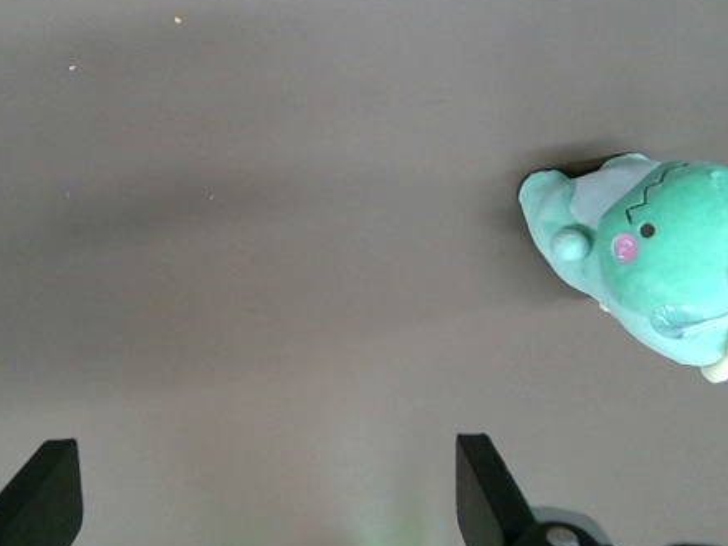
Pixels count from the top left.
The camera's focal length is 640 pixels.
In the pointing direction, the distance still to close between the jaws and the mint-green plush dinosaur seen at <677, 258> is 18.7 cm.
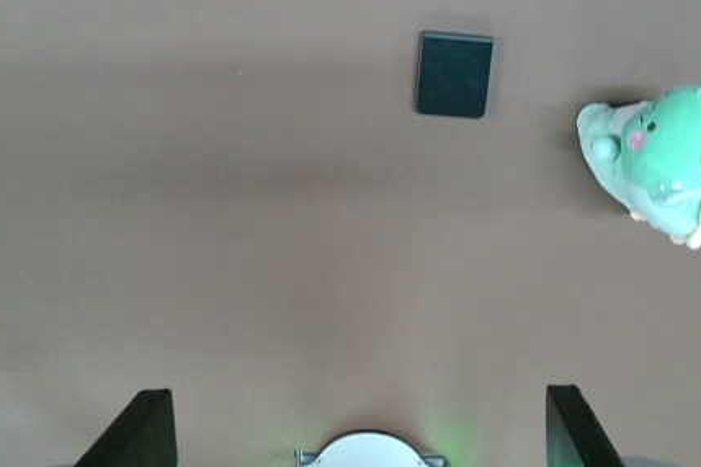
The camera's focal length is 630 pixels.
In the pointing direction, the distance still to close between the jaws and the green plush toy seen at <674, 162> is 33.5 cm.
